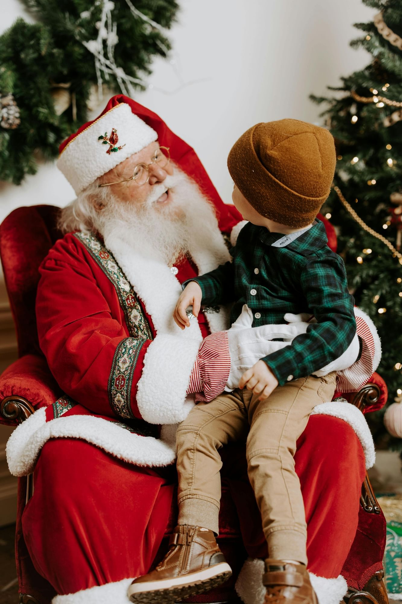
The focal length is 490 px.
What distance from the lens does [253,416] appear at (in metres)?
1.42

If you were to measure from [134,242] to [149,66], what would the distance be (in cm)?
129

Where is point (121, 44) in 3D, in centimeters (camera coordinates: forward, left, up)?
(234, 38, 123)

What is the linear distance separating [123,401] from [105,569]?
45cm

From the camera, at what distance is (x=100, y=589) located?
121 centimetres

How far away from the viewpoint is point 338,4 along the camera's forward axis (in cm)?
303

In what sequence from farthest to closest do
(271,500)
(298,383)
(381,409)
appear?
(381,409), (298,383), (271,500)

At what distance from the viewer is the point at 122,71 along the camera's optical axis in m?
2.41

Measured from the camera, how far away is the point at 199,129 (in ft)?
9.52

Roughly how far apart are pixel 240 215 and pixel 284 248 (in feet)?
2.80

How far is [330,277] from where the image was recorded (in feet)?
4.44

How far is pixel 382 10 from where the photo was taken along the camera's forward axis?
217 centimetres

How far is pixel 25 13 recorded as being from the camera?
2.26 metres

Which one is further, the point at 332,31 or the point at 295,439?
the point at 332,31

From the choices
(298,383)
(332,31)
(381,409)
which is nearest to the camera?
(298,383)

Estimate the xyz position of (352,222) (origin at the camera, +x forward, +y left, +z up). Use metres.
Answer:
(2.40, -0.75, 0.39)

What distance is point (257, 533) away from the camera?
4.42ft

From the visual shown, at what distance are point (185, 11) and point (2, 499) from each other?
2792 mm

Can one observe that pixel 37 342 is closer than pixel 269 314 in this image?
No

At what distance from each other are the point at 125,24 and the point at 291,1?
124cm

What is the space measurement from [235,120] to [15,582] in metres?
2.65

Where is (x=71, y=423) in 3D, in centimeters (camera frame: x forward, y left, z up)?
(132, 35, -33)
